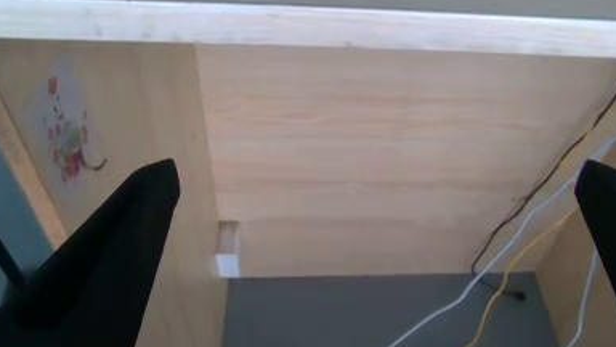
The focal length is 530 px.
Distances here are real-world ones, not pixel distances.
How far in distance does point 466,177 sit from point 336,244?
0.307 m

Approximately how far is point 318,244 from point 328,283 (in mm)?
114

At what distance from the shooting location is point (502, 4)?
0.236 m

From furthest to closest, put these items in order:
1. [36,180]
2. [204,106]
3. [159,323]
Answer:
[204,106]
[159,323]
[36,180]

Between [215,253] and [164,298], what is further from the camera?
[215,253]

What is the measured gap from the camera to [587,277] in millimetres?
996

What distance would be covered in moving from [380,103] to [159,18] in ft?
2.167

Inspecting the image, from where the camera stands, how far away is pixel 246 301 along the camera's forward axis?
3.759 feet

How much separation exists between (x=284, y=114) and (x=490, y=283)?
649 mm

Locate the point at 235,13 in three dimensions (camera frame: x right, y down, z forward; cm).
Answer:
(-3.0, -6.6, 22.8)

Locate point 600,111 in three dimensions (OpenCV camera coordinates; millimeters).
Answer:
(501, -105, 879)

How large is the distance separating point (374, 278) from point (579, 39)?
99.5cm

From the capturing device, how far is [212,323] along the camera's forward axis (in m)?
0.961

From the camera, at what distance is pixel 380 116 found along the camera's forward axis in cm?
88.1

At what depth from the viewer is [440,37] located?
0.772 ft

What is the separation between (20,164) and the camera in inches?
12.53

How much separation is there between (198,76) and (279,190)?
0.279m

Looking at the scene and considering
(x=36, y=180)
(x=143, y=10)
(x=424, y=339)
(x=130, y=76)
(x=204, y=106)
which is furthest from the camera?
(x=424, y=339)

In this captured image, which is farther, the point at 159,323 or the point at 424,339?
the point at 424,339

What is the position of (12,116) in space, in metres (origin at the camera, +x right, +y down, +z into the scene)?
(-0.156, -0.029, 0.292)

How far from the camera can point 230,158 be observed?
93.1 cm

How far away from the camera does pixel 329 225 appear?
1.073 m

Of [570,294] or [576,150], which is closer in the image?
[576,150]
